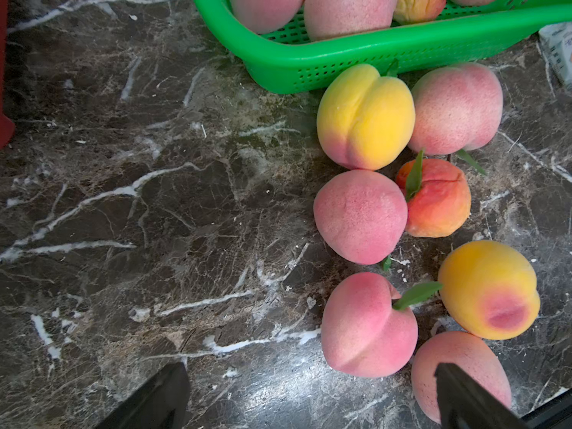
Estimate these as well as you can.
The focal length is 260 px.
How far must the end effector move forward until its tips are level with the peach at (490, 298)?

9.9 cm

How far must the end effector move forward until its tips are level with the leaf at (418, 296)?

9.2 cm

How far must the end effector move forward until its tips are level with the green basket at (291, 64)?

13.1 cm

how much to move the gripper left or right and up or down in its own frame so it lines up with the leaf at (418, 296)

Right 8.3 cm; down 4.4 cm

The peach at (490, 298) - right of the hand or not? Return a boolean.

True

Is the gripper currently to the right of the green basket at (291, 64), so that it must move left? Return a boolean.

True

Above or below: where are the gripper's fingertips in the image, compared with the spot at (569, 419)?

Above

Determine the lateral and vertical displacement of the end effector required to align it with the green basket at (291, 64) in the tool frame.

Left 1.2 cm; up 10.1 cm

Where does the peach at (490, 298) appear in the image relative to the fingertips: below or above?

Above

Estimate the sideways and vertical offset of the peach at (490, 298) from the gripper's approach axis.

Right 14.5 cm; down 5.2 cm

